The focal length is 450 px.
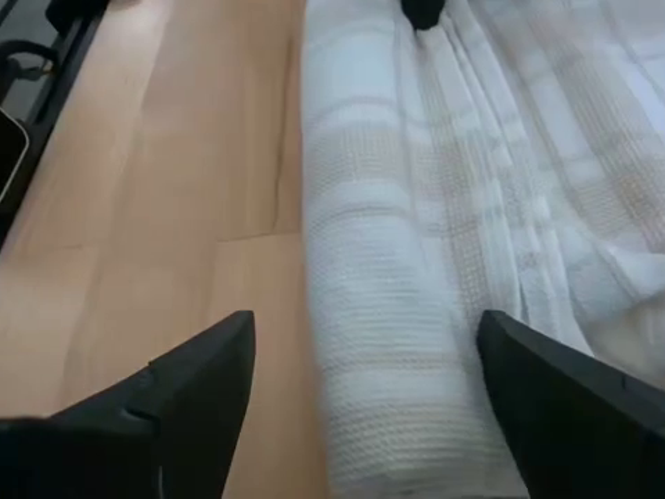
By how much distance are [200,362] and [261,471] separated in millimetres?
56

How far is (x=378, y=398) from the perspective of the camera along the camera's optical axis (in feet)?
0.310

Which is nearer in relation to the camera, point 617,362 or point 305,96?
point 617,362

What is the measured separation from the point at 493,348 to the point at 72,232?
6.17 inches

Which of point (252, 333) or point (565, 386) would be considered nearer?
point (565, 386)

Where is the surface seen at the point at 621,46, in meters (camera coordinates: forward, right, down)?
(0.159, 0.102, -0.072)

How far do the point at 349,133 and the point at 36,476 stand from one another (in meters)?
0.118

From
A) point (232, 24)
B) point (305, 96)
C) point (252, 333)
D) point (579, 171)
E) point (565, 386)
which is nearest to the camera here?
point (565, 386)

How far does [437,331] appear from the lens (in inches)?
4.12

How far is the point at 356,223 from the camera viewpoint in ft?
0.393

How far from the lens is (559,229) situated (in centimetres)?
12.4

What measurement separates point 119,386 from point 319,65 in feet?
0.426

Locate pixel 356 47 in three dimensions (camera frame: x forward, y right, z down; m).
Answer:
(0.160, 0.009, -0.072)

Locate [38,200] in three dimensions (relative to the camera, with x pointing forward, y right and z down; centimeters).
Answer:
(18.5, -12.3, -2.1)

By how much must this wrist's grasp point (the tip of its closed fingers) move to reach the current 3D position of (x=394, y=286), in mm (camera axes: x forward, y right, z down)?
(1, 6, -10)

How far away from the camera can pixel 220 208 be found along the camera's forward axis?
0.537ft

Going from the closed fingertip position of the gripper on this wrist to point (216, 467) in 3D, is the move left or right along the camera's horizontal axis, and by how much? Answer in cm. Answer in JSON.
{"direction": "left", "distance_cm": 3.0}

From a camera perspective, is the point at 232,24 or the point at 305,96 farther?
the point at 232,24

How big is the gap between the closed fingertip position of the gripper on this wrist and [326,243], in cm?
2.6

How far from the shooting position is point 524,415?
8.6 centimetres

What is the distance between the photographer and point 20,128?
189mm

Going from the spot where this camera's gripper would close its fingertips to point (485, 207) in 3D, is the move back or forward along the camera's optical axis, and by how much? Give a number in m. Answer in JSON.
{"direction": "forward", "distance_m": 0.020}

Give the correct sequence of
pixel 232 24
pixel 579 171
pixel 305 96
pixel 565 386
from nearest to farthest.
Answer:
pixel 565 386, pixel 579 171, pixel 305 96, pixel 232 24

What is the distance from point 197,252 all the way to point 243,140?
5.2 centimetres

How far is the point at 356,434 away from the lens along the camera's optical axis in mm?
92

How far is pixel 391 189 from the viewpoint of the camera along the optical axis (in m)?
0.127

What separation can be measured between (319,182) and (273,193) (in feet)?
0.115
